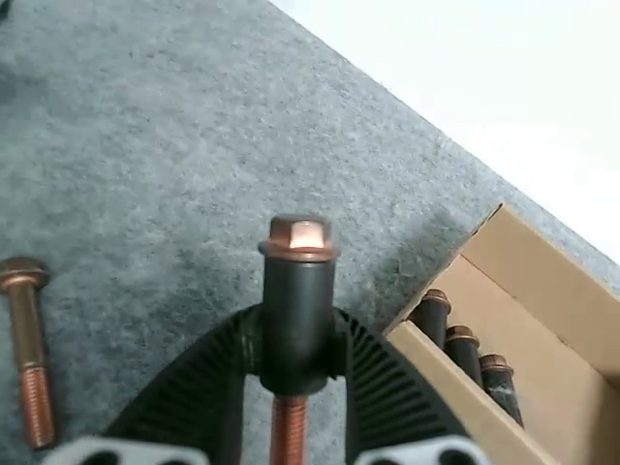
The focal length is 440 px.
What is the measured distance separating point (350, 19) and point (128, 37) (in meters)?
0.200

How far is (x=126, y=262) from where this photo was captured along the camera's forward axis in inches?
7.95

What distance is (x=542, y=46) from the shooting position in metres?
0.349

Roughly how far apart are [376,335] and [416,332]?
0.074 metres

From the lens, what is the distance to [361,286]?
25.1 centimetres

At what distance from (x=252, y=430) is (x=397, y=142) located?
26.7 centimetres

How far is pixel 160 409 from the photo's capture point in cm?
8.2

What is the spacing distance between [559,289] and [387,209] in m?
0.121

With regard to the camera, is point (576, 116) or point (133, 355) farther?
point (576, 116)

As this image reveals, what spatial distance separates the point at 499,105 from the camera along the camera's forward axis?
0.386 meters

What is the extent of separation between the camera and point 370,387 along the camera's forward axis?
93mm

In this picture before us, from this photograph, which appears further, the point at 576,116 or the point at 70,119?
the point at 576,116

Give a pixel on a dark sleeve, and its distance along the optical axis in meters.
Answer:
(297, 305), 0.111 meters

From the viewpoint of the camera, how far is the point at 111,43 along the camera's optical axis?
0.293 meters

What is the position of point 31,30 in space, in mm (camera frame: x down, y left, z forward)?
(-125, 180, 269)

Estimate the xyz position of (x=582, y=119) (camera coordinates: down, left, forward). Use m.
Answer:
(-0.093, -0.214, 0.359)

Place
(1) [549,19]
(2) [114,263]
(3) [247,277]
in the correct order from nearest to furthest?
(2) [114,263]
(3) [247,277]
(1) [549,19]

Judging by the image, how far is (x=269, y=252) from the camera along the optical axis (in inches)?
4.47
